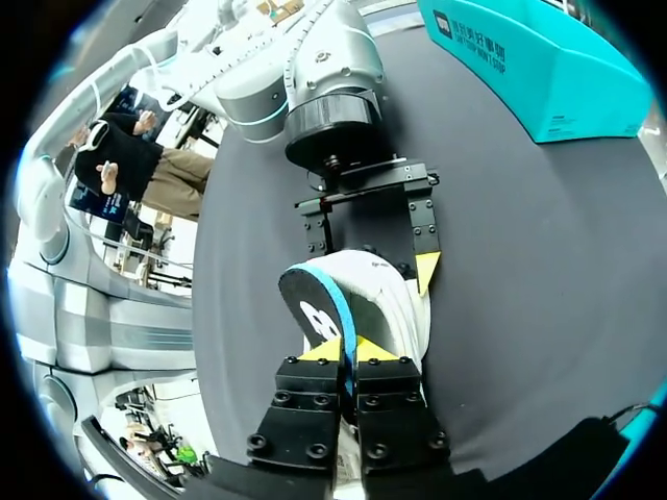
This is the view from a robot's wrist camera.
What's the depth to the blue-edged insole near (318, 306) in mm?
119
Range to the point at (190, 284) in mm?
1131
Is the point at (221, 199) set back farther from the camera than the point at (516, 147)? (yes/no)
Yes.
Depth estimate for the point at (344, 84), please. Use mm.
151
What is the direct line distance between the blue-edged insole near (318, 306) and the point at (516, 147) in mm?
267
